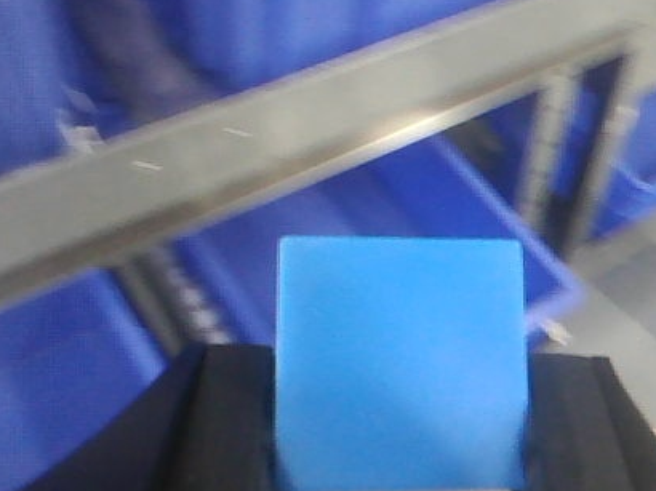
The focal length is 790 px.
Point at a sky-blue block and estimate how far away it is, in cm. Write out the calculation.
Location: (402, 363)
Endpoints: (276, 367), (527, 367)
Span in the image = 527 - 276 = 251 px
Real span ~ 3.7 cm
Depth = focal length * real span / span in the image = 790 * 3.7 / 251 = 11.6 cm
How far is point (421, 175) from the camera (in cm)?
109.8
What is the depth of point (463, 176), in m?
1.023
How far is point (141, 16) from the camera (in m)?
0.582
